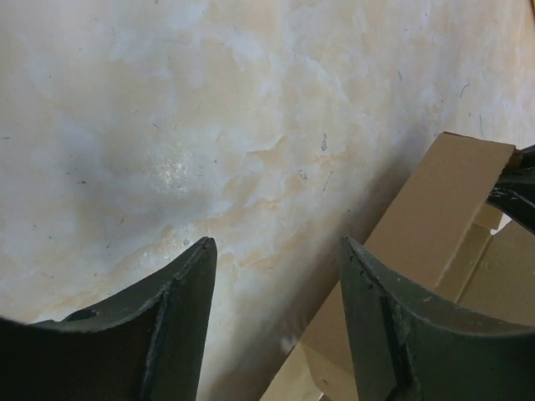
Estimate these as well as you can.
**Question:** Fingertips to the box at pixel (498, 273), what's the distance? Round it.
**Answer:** 20 cm

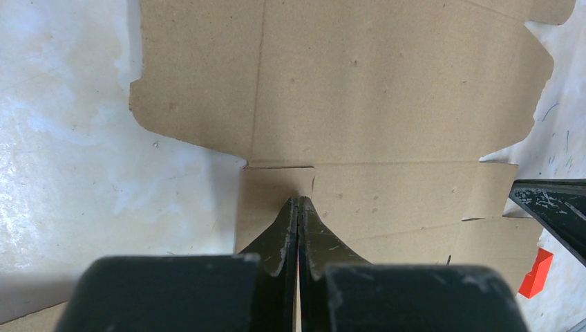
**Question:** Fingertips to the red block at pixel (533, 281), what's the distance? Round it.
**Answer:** 31 cm

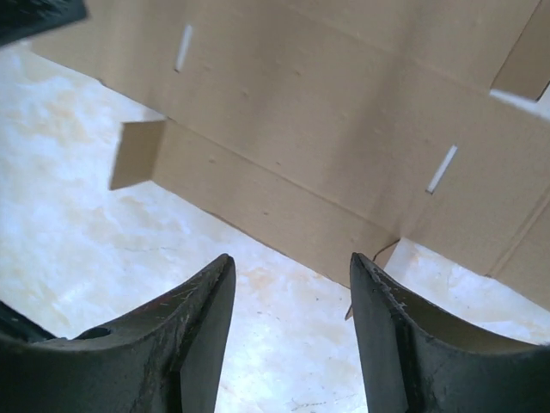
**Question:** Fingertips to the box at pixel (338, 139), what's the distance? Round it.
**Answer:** 10 cm

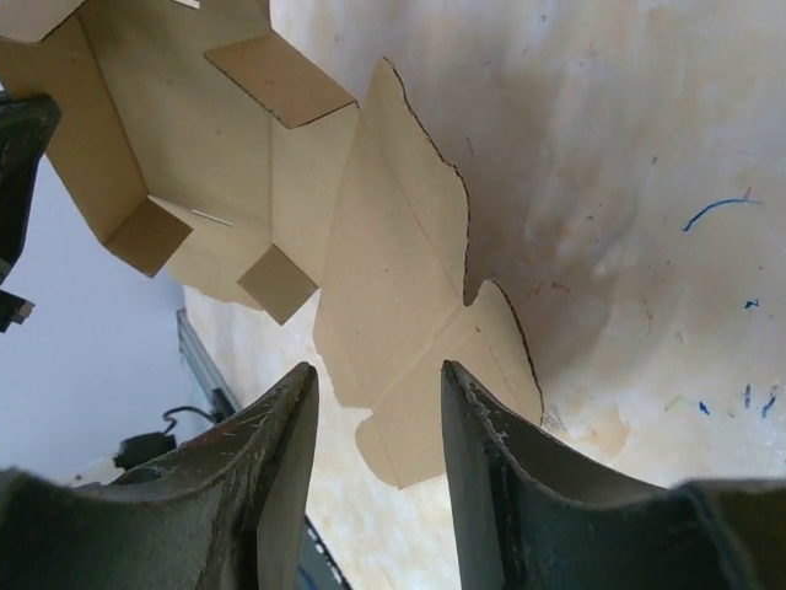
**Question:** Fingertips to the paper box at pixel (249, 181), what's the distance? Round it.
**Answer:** 22 cm

